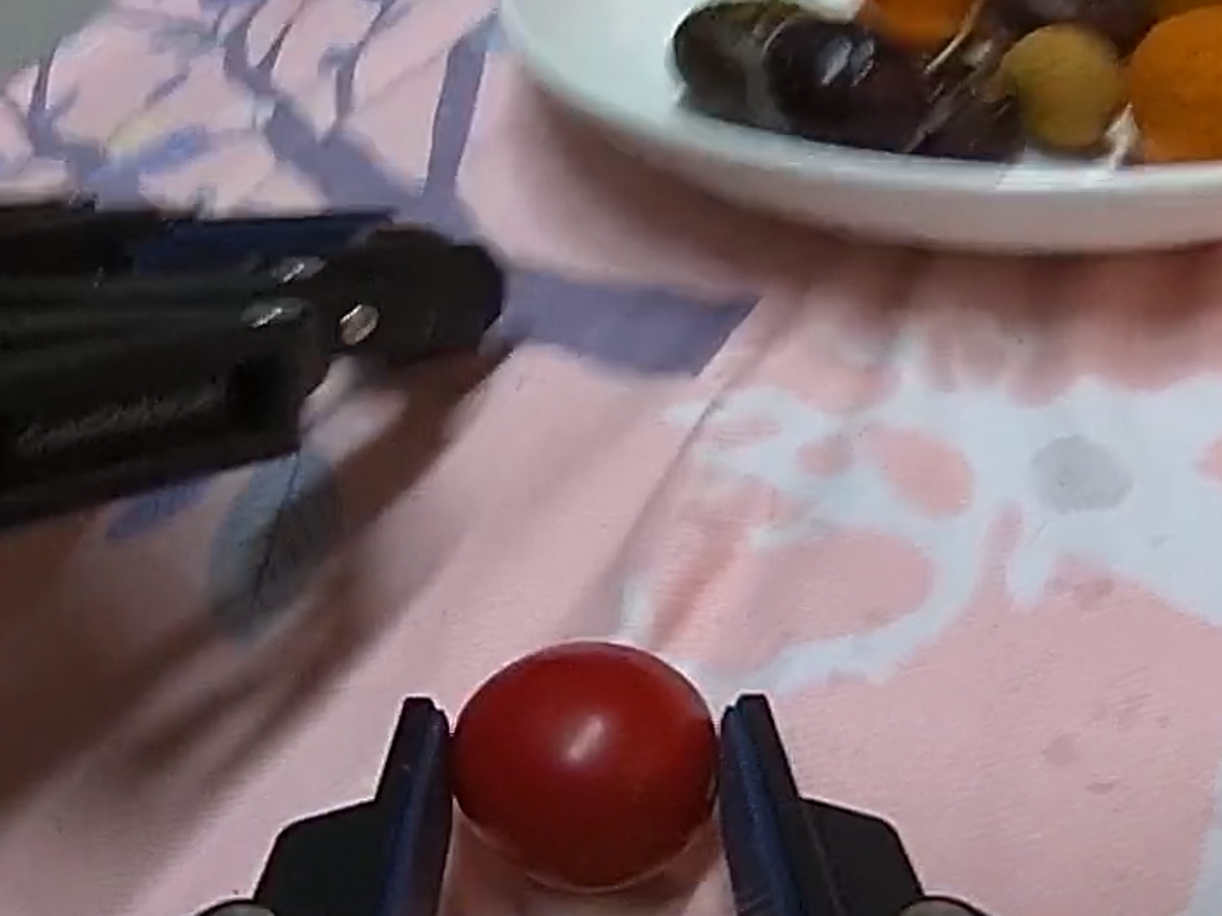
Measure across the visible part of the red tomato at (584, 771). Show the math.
True size ≈ 2.9 cm
Endpoints: (584, 643), (584, 889)
Apparent size = 889 - 643 = 246 px
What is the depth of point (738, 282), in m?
0.20
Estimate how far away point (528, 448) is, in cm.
19.0
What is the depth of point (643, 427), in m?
0.19
